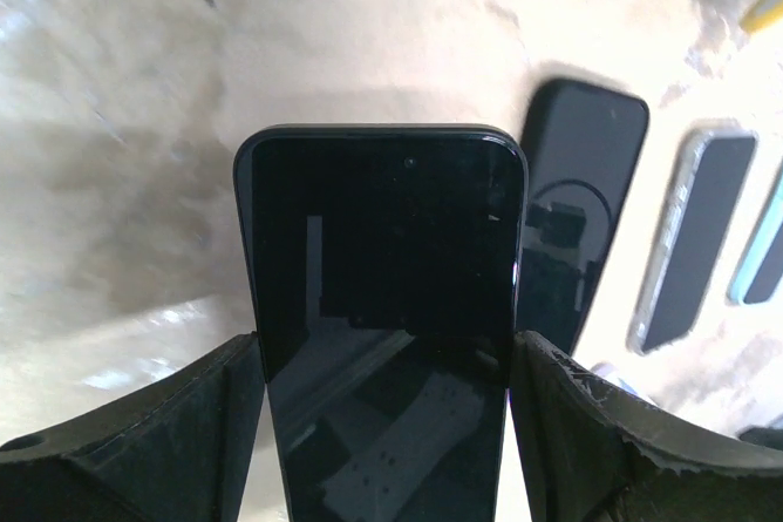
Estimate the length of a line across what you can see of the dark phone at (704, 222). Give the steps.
True span ≈ 14.2 cm
Edges: (670, 340), (730, 137)
Span in pixels = √((730 - 670)² + (340 - 137)²) = 212 px
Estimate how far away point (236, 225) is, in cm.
16.0
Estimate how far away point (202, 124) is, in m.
0.14
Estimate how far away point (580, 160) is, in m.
0.23
